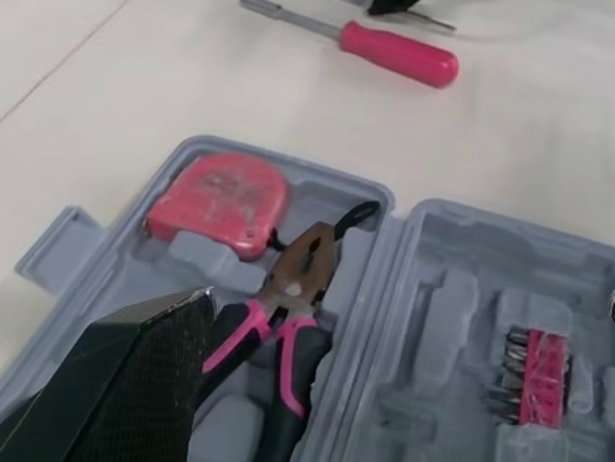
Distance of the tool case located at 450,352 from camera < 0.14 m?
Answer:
No.
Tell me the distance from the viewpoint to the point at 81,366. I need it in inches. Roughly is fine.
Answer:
3 in.
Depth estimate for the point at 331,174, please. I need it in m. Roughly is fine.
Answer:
0.31 m.
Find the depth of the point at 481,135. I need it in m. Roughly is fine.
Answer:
0.37 m.
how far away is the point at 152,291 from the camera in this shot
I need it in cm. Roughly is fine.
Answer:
26 cm.
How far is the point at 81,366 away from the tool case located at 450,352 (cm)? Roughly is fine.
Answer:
20 cm.
